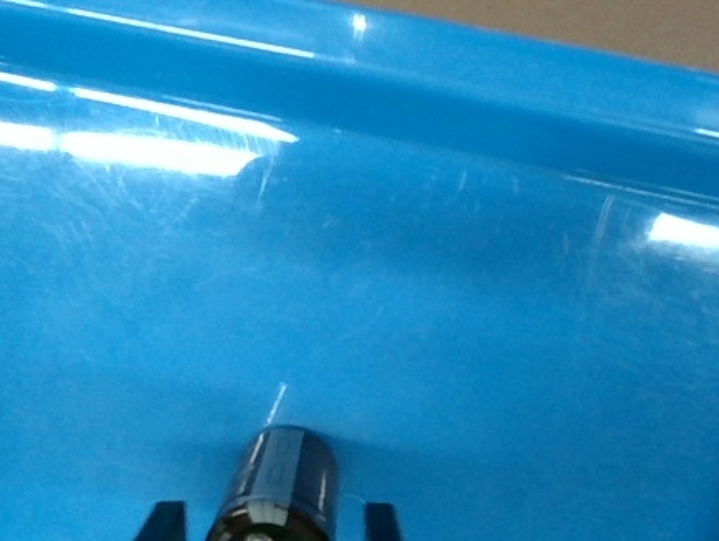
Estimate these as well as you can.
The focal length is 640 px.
Operator: What's the camera's distance to the capacitor at <276, 495>?
Options: 14 cm | 23 cm | 8 cm
Robot: 14 cm
Operator: Camera-to-blue tray at <523, 328> range?
Options: 18 cm | 33 cm
Robot: 18 cm
Operator: Work out how far pixel <463, 469> is from the camera's viewpoint.
Options: 27 cm | 18 cm
Robot: 18 cm
Operator: Tell me how far into the scene pixel <90, 351> sits, measured from the camera.
Options: 34 cm | 18 cm | 64 cm
Robot: 18 cm
